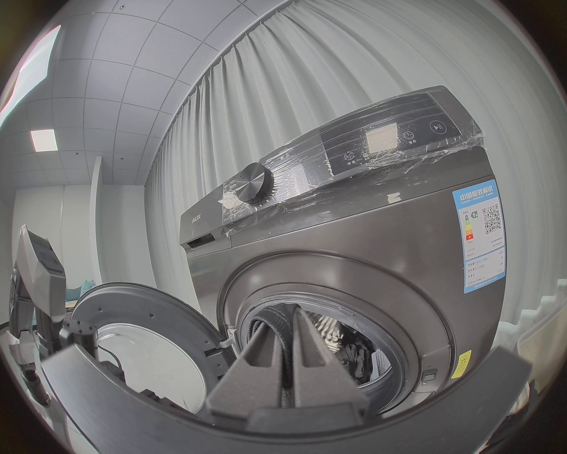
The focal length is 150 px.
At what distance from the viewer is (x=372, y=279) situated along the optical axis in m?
0.154

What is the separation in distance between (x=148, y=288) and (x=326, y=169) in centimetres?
40.2

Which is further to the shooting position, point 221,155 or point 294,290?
point 221,155

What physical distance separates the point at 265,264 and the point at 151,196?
3746mm

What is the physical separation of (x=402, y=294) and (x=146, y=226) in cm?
432.1

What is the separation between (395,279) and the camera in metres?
0.139

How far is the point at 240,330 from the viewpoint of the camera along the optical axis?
0.902 ft

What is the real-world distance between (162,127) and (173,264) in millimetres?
2323

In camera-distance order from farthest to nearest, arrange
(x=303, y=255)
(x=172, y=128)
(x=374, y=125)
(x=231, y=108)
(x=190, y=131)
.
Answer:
(x=172, y=128)
(x=190, y=131)
(x=231, y=108)
(x=303, y=255)
(x=374, y=125)

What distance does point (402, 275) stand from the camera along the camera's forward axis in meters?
0.133

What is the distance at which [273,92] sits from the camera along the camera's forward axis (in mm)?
812

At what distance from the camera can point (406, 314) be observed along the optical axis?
5.26 inches

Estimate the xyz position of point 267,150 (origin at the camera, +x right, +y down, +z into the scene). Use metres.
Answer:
(-0.097, -0.451, 0.852)

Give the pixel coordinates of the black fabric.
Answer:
(268, 320)

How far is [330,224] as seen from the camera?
16.9 centimetres

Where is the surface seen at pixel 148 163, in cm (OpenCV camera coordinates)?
(-306.8, -141.6, 261.9)

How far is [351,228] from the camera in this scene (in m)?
0.158

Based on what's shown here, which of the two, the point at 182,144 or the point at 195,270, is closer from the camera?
the point at 195,270
